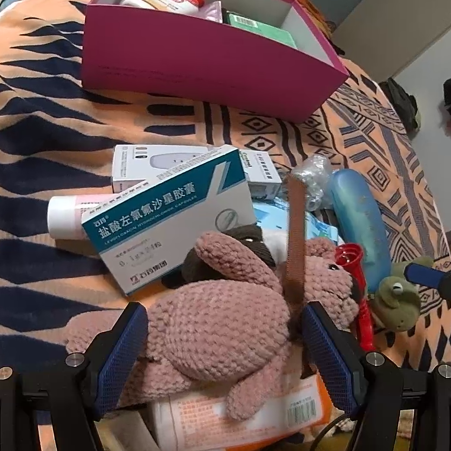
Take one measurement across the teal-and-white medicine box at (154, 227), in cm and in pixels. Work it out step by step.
Physical size: about 11.5 cm
Edges: (101, 257), (245, 177)
Size in the image = sqrt((245 - 101)^2 + (257 - 177)^2) = 165 px
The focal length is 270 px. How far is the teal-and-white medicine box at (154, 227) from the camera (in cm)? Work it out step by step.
Distance = focal length * physical size / size in the image = 270 * 11.5 / 165 = 18.8 cm
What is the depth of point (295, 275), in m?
0.13
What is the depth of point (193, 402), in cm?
13.8
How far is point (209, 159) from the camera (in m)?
0.17
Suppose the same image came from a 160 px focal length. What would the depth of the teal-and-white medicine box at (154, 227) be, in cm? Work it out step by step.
Distance = focal length * physical size / size in the image = 160 * 11.5 / 165 = 11.2 cm
